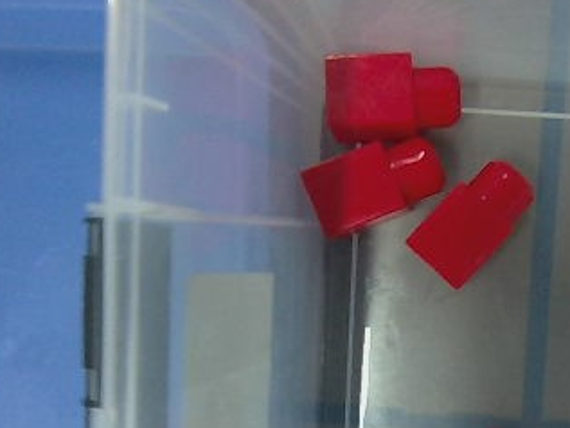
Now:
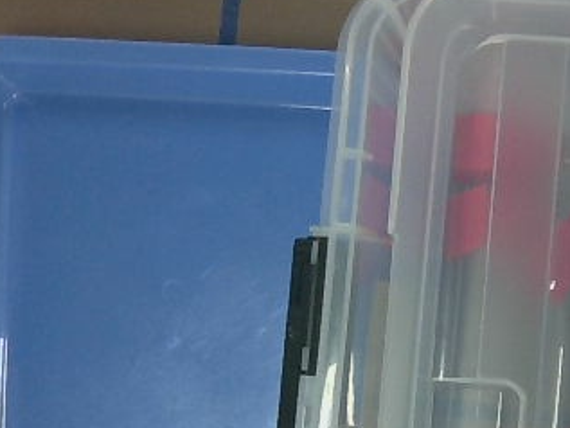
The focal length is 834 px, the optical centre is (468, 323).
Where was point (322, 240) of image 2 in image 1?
[98, 221]
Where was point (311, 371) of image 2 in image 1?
[99, 401]
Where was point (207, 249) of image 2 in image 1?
[44, 232]
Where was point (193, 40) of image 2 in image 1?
out of view
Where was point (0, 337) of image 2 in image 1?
out of view
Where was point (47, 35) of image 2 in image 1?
out of view
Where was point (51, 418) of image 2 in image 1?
out of view
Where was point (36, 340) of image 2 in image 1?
out of view
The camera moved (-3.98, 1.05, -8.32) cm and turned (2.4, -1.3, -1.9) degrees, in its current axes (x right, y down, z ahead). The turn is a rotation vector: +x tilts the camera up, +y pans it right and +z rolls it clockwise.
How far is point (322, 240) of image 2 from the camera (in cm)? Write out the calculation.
Same point in image 1: (98, 221)
Lens distortion: small
With the camera's turn undone = (98, 221) rotated by (-2.4, 1.3, 1.9) degrees = (125, 245)
Shift in x = 125 − 322 = -197 px
Pixels from centre = 125 − 468 = -343 px
Depth = (focal length × move right − pixels from centre × move ahead) ÷ shift = (834 × (-3.98) − (-343) × (-8.32)) ÷ (-197) = (-3319.32 − 2853.76) ÷ (-197) = -6173.08 ÷ (-197) = 31.3 cm
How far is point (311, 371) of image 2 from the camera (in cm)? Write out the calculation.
Same point in image 1: (99, 401)
Lens distortion: small
With the camera's turn undone = (99, 401) rotated by (-2.4, 1.3, 1.9) degrees = (117, 424)
Shift in x = 117 − 311 = -194 px
Pixels from centre = 117 − 468 = -351 px
Depth = (focal length × move right − pixels from centre × move ahead) ÷ shift = (834 × (-3.98) − (-351) × (-8.32)) ÷ (-194) = (-3319.32 − 2920.32) ÷ (-194) = -6239.64 ÷ (-194) = 32.2 cm
